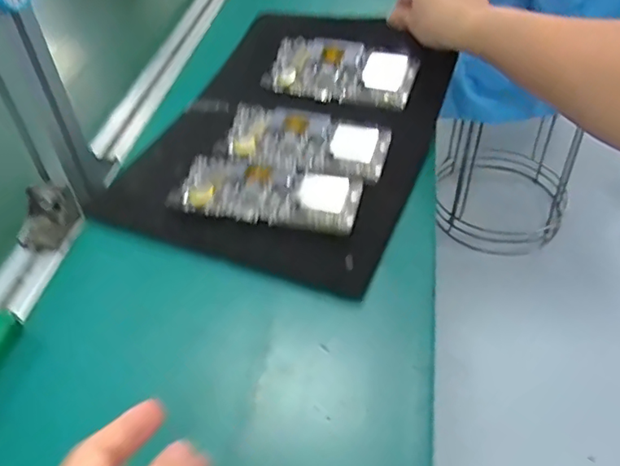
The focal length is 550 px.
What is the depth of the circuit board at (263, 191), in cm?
47.2
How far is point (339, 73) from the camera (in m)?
0.566
